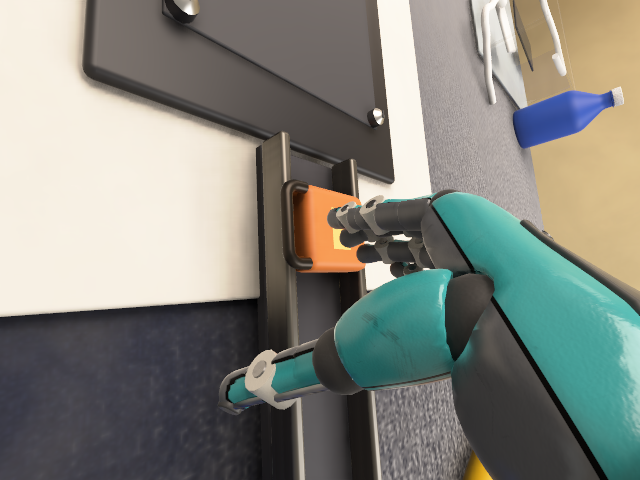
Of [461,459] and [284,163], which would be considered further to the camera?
[461,459]

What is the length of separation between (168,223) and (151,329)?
5.4 cm

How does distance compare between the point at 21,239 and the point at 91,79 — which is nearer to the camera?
the point at 21,239

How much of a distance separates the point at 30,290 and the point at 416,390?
0.32 metres

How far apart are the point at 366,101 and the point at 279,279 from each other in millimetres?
205

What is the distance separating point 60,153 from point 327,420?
0.21 m

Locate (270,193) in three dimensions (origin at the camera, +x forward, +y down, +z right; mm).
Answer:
(192, -28, -30)

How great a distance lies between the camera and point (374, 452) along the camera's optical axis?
206 millimetres

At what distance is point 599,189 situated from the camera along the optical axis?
1.59 meters

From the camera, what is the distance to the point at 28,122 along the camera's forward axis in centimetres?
13.0

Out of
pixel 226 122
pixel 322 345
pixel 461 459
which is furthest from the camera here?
pixel 461 459

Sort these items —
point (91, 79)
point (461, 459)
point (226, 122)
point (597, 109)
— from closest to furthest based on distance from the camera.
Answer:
1. point (91, 79)
2. point (226, 122)
3. point (461, 459)
4. point (597, 109)

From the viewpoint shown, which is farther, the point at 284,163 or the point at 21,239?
the point at 284,163

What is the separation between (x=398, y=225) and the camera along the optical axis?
3.96 inches

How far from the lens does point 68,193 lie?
13.6 cm

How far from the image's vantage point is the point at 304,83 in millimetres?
239

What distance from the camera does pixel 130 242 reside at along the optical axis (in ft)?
0.49

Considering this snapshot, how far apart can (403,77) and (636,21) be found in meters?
2.02

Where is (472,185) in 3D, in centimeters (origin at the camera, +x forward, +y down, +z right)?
(55.0, -9.5, 26.5)

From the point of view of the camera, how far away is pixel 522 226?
66mm

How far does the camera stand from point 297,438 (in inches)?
6.46

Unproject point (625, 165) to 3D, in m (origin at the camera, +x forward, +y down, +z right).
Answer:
(1.525, -0.359, 1.473)

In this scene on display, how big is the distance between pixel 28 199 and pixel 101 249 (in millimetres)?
31
